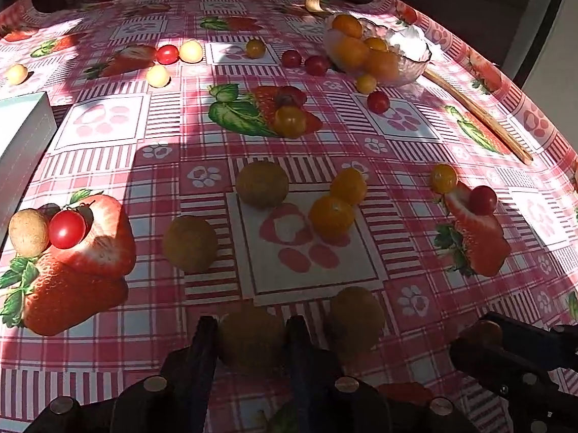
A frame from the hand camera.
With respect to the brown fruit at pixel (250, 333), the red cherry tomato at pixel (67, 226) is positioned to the left in the frame.
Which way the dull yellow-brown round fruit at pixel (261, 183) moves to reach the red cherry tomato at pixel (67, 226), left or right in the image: left.
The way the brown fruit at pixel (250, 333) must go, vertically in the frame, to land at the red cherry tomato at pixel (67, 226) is up.
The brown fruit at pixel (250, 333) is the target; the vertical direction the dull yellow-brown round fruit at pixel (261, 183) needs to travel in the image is down.
